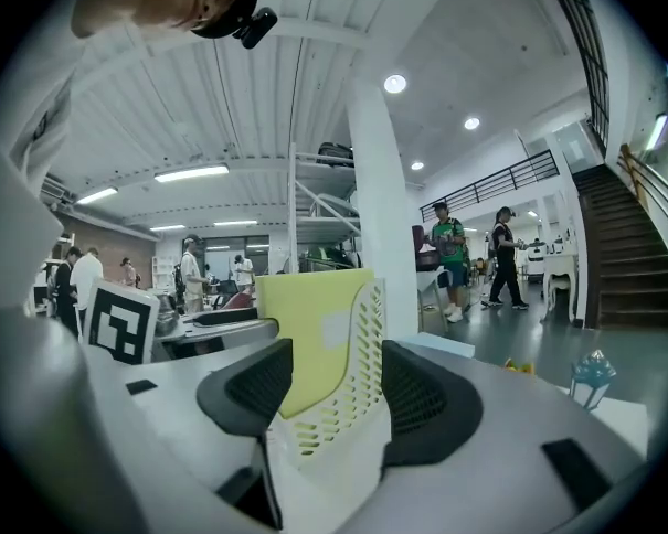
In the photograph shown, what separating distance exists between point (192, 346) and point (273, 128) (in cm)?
249.8

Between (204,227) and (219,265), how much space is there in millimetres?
1380

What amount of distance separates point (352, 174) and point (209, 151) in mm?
2314

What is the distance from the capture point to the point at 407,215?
0.941m

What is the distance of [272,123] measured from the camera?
1.587 metres

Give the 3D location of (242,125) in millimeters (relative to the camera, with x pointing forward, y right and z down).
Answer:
(1527, -1149, -1743)

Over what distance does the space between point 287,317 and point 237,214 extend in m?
5.159

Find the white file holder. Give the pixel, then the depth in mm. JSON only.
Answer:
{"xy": [352, 408], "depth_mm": 272}

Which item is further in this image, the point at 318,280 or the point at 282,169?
the point at 282,169

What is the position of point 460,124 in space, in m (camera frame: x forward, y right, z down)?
(3.524, 4.119, -4.602)

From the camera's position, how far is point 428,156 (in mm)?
5509

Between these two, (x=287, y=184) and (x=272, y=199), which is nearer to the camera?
(x=287, y=184)

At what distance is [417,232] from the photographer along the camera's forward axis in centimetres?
151.0

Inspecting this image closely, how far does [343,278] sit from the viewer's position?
282 millimetres

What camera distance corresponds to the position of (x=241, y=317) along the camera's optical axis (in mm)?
216

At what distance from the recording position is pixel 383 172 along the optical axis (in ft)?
3.043

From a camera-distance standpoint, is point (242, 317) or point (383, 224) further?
point (383, 224)

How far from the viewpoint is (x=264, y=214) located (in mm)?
4549
